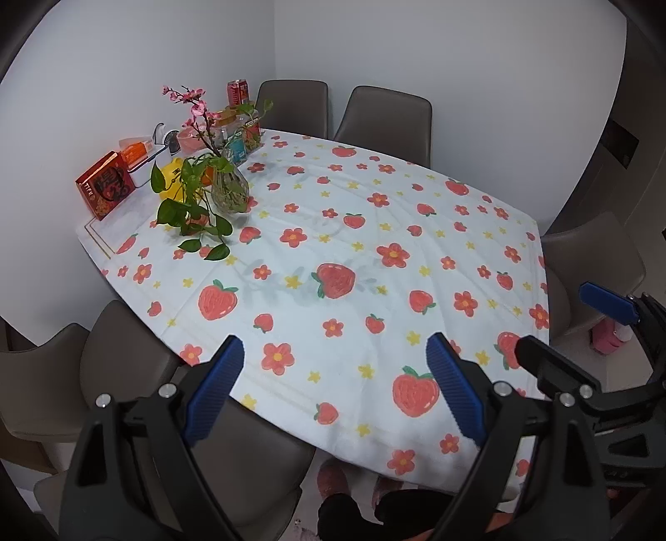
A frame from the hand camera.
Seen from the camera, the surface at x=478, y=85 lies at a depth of 30.4 inches.
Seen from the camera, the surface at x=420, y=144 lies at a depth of 40.8 inches.
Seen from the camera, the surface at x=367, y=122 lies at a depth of 41.1 inches.
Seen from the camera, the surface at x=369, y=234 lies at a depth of 21.4 inches.
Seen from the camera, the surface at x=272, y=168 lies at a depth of 27.6 inches.
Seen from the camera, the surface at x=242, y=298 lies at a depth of 17.3 inches.
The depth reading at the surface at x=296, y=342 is 15.6 inches.
